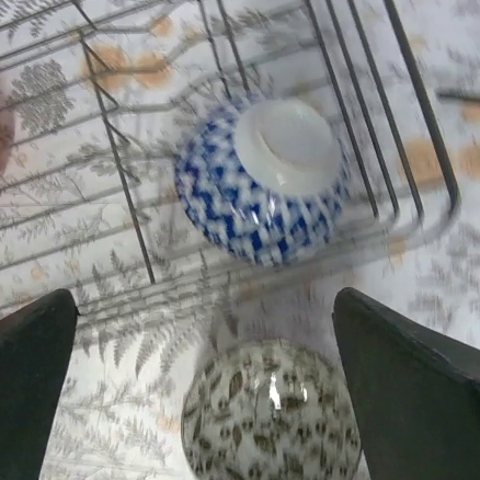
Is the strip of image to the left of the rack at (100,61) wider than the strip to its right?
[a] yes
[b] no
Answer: b
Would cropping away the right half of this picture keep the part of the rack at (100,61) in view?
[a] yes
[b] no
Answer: a
